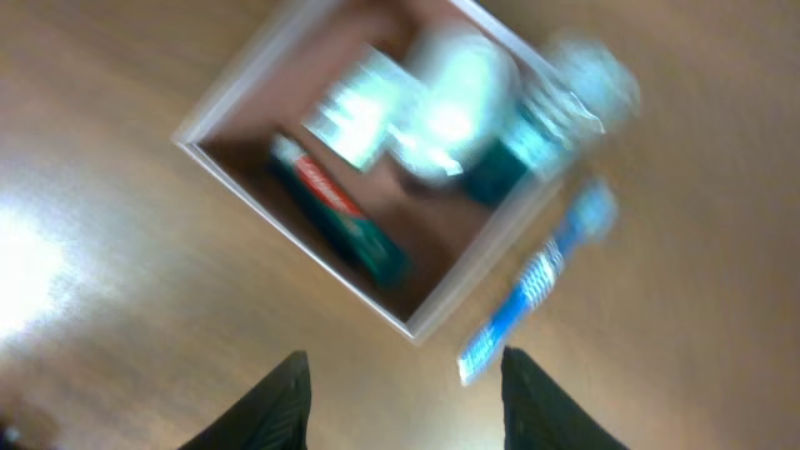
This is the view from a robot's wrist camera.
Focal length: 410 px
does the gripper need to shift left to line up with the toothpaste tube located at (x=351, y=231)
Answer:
yes
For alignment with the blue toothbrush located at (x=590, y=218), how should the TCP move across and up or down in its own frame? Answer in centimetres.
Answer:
right 16.3 centimetres / down 6.7 centimetres
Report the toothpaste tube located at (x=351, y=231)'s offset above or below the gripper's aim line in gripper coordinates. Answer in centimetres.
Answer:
down 6.9 centimetres
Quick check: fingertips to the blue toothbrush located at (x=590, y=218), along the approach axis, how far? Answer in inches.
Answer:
roughly 9.6 inches
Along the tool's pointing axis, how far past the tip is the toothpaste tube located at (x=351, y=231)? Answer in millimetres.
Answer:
roughly 220 millimetres
